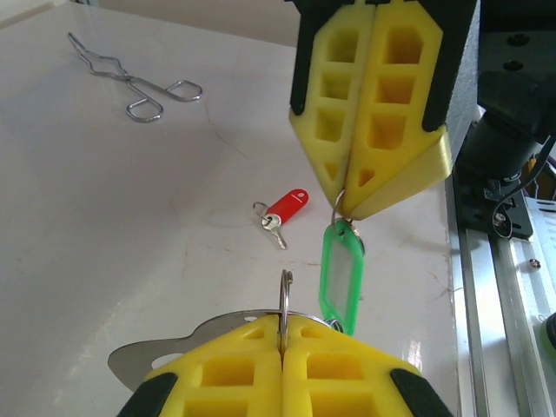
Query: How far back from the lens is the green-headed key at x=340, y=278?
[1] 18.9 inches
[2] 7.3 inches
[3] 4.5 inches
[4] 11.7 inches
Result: 3
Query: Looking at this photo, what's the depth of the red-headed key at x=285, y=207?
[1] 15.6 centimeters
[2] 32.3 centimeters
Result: 2
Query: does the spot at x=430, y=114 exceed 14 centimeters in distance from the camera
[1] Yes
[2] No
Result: 2
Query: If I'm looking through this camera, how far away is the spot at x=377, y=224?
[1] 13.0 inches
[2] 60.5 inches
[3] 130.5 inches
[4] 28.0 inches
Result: 1
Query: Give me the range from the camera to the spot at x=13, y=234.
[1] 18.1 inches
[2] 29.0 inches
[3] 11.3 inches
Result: 3
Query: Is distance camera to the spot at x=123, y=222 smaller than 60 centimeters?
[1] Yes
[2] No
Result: 1
